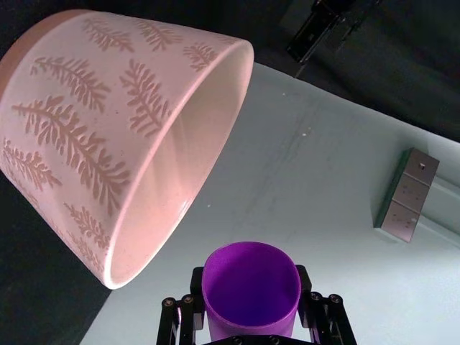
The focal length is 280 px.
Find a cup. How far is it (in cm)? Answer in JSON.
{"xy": [120, 106], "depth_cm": 8.4}
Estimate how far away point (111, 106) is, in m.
0.085
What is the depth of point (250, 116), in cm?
83.8
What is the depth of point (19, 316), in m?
0.229
